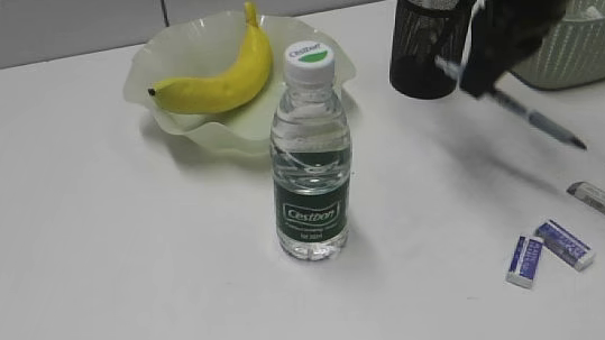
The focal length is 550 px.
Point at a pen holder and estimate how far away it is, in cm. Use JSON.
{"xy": [430, 19], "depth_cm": 54.3}
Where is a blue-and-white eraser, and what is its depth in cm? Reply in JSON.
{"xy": [528, 254], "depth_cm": 45.3}
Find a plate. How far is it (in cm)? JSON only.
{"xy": [198, 47], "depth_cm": 58.6}
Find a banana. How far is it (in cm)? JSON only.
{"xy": [220, 92], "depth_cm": 53.1}
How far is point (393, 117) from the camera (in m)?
0.584
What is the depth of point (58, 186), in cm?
49.1
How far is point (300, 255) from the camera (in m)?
0.444
